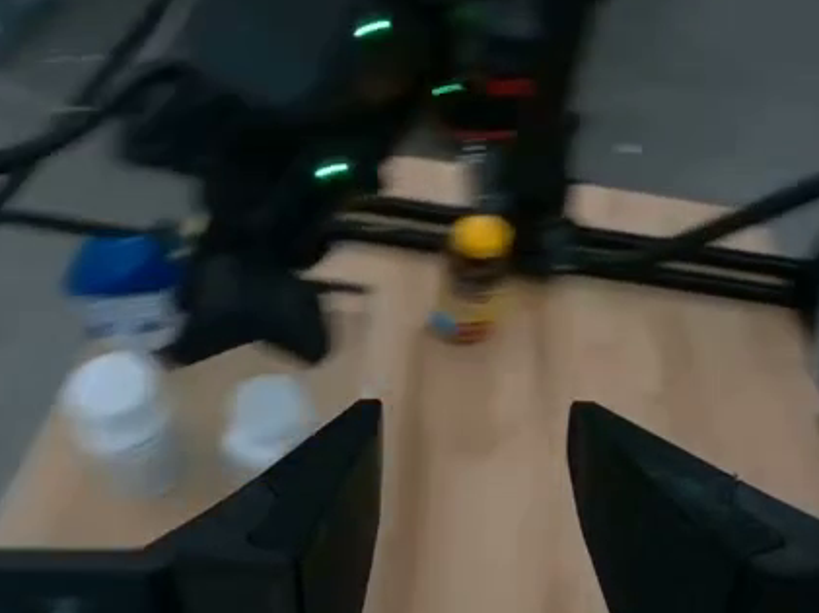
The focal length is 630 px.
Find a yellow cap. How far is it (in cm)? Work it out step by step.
Location: (483, 234)
Endpoints: (450, 237), (512, 237)
Size in the image = 512 - 450 = 62 px
Physical size ≈ 6.2 cm
Depth = focal length · physical size / size in the image = 630 · 6.2 / 62 = 63.0 cm
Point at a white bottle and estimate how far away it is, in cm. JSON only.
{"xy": [109, 394], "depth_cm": 33.4}
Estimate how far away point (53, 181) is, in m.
2.00
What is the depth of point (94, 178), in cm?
203.5
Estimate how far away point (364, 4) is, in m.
0.20
